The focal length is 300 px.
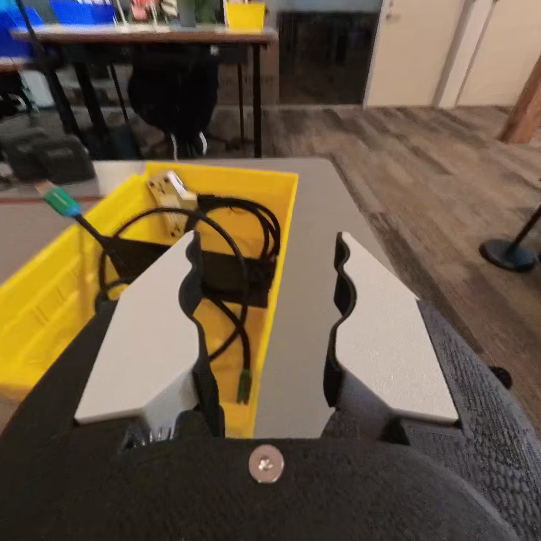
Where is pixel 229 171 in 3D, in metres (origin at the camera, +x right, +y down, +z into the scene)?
(-0.055, -0.135, 0.389)

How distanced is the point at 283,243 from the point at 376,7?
411.0 centimetres

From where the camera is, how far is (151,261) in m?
0.311

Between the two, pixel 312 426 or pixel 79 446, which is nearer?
pixel 79 446

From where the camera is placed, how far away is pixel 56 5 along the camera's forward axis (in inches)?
58.29

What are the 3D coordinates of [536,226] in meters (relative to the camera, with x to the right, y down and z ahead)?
(1.586, -0.270, 1.759)

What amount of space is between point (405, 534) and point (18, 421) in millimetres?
73

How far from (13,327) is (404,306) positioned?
282 mm

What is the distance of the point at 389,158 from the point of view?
2.484 meters

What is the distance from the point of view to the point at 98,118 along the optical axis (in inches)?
72.48

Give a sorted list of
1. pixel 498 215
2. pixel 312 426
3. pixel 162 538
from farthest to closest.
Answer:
pixel 498 215 → pixel 312 426 → pixel 162 538

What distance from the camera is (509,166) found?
240.2 centimetres

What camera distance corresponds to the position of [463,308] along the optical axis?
128.8cm

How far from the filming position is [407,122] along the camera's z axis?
128.10 inches

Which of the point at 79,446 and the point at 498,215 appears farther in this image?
the point at 498,215

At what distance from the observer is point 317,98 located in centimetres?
361.5

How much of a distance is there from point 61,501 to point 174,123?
2.311m

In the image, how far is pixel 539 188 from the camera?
2116 mm

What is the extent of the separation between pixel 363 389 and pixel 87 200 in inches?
23.47

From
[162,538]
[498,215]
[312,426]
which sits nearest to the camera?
[162,538]

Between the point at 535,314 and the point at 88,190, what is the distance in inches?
65.69

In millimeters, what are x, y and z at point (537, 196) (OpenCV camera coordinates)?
(1845, -521, 2032)
